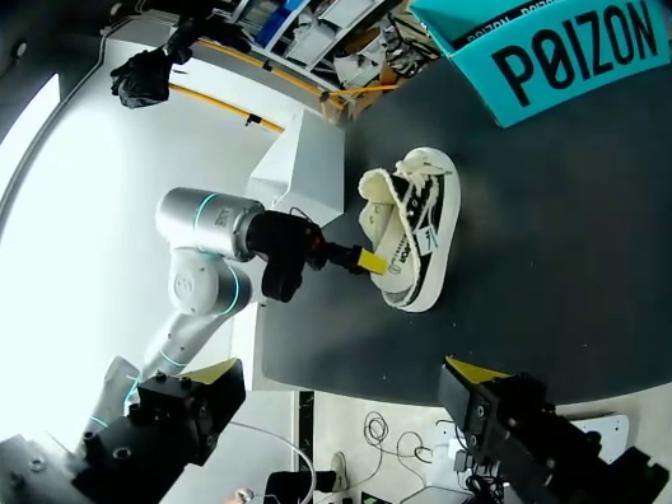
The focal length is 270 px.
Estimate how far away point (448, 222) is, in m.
0.353
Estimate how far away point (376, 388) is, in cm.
40.8
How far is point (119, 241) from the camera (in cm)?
119.2
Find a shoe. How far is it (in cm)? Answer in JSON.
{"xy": [409, 228], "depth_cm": 31.5}
